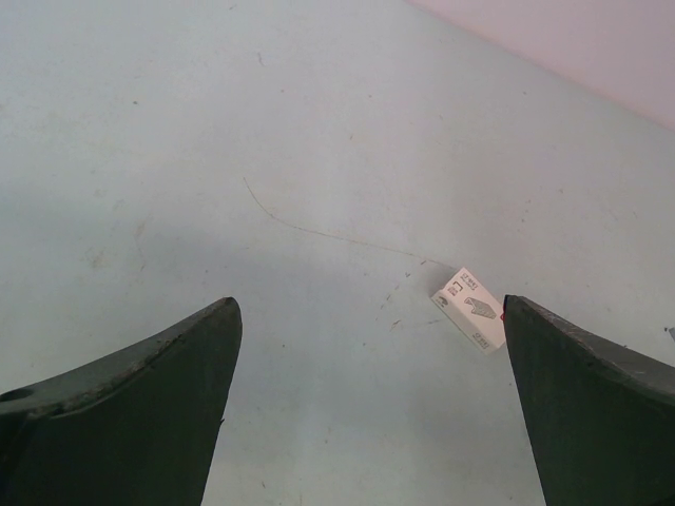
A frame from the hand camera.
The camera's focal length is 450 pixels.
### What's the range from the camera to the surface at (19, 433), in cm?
Around 6.1cm.

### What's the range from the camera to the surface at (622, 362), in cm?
Around 8.5cm.

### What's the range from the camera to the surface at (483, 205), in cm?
Around 39.0cm.

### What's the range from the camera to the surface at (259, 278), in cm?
Around 28.0cm.

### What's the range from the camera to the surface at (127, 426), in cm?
Around 8.5cm.

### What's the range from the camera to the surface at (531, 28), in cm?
Around 56.4cm.

